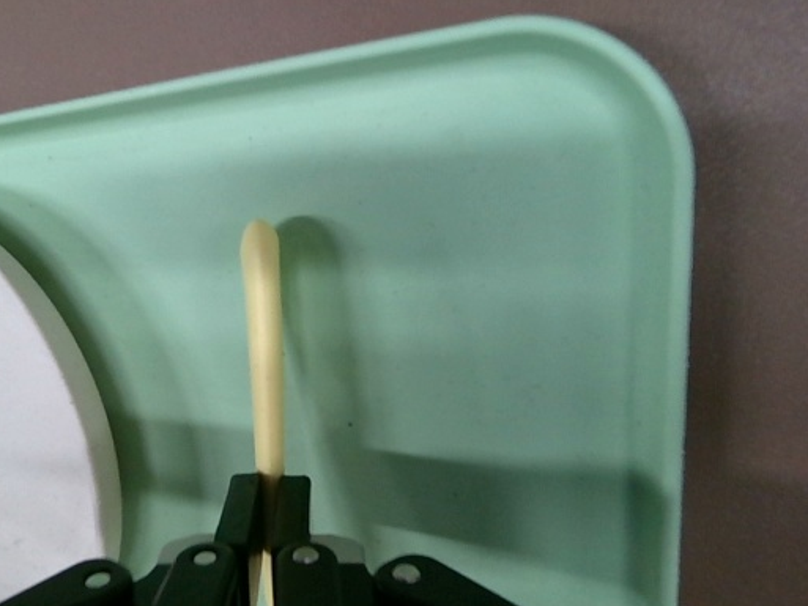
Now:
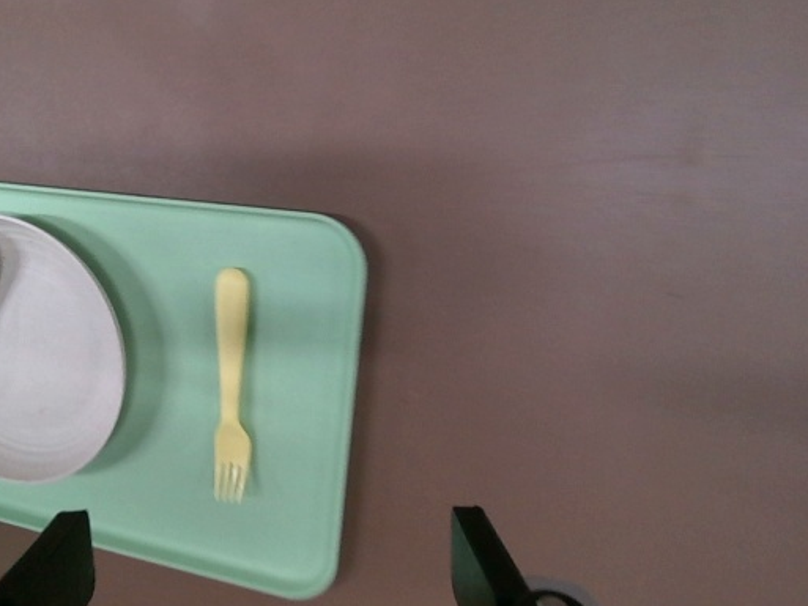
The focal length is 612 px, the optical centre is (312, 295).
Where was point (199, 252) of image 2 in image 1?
[225, 200]
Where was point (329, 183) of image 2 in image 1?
out of view
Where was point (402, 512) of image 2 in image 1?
out of view
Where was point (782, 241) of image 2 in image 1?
out of view
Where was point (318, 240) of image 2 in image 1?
[512, 101]
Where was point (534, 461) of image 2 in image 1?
out of view
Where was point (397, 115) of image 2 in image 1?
out of view
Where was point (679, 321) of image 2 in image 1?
out of view
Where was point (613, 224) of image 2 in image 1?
out of view
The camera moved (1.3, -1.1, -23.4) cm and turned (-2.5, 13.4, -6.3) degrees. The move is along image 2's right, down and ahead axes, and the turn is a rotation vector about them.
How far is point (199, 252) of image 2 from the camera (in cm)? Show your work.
Match in image 1: (225, 200)
Lens distortion: small
With the camera's turn undone = (225, 200) rotated by (2.5, -13.4, 6.3) degrees = (84, 148)
Shift in x = 84 - 199 = -115 px
Pixels from centre = 84 - 312 = -228 px
Depth = (focal length * move right - pixels from centre * move ahead) / shift = (612 * 1.3 - (-228) * (-23.4)) / (-115) = (795.6 - 5335.2) / (-115) = -4539.6 / (-115) = 39.5 cm
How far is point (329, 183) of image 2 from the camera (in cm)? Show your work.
Match in image 1: out of view, so can't triangulate
Depth by eye: about 36.4 cm
